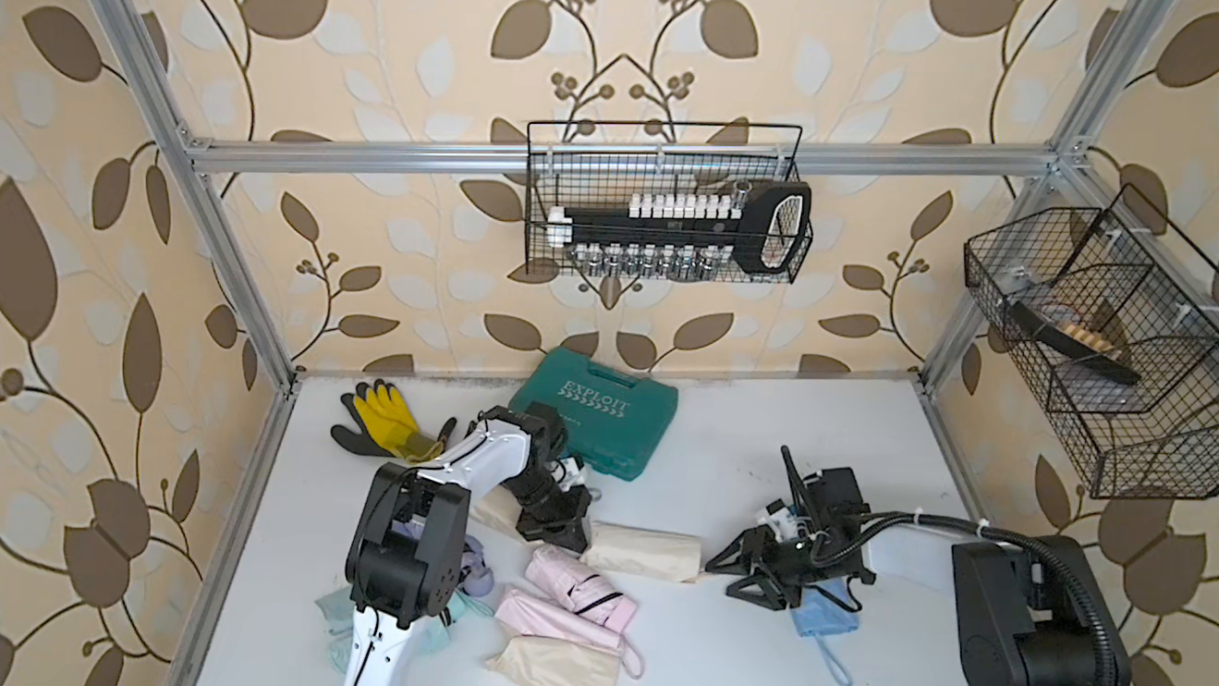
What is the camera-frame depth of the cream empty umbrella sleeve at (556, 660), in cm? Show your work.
Real size ≈ 15.7 cm
Edges: (498, 648), (615, 673)
Size in pixels = √((615 - 498)² + (673 - 648)²) = 120 px
Focal length ≈ 680 px
Distance = focal length · real size / size in pixels = 680 · 15.7 / 120 = 89.0 cm
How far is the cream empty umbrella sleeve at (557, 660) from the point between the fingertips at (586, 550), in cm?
18.0
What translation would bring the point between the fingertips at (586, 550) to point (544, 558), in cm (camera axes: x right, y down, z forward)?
-6.0, 0.2, -6.1
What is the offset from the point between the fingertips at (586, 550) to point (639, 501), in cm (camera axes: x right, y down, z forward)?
8.5, -6.7, 6.7
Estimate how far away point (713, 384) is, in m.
1.224
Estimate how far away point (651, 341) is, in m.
1.213
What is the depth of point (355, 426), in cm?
113.7
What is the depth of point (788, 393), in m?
1.225
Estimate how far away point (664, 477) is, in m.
1.094
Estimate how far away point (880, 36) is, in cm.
83.4
